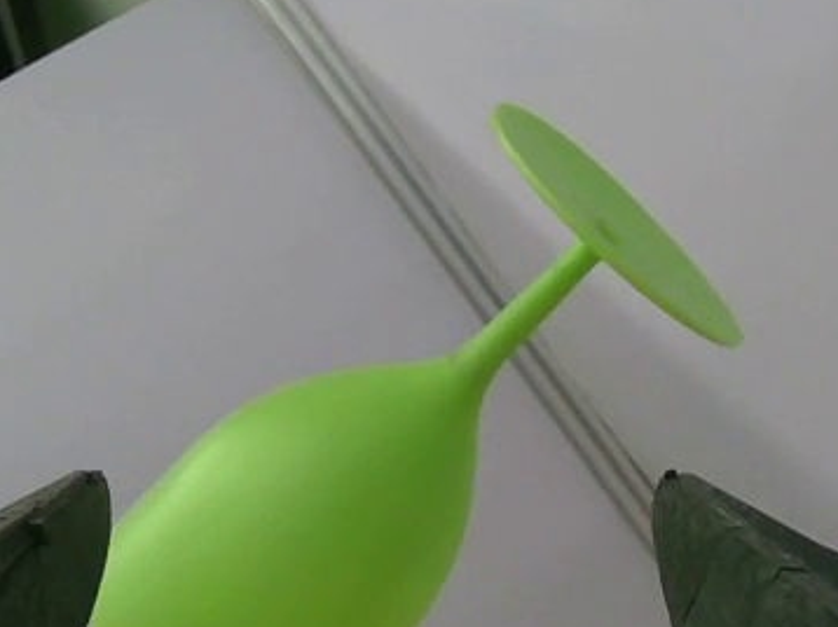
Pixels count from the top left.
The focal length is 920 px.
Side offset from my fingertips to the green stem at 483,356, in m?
0.022 metres right.

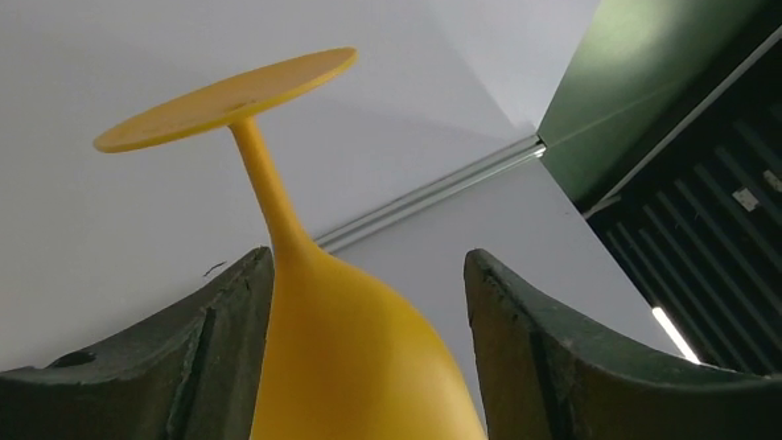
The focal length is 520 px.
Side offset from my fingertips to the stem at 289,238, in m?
0.026 metres left.

